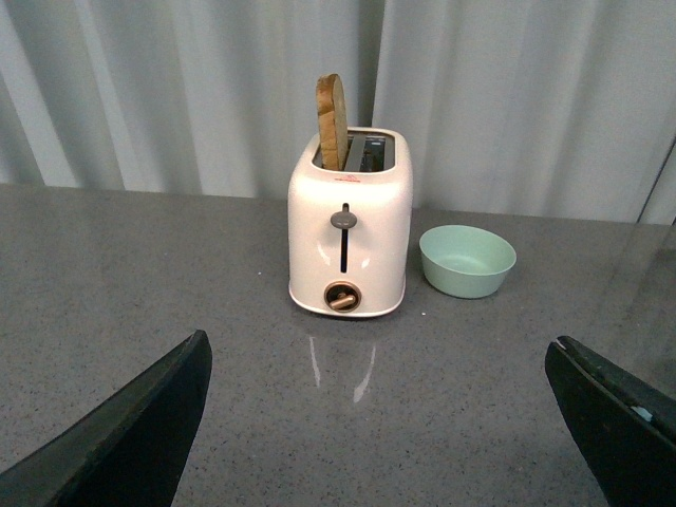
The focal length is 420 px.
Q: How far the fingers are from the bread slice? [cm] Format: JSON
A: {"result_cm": 36.5}
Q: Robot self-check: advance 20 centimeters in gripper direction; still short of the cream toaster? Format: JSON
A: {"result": true}
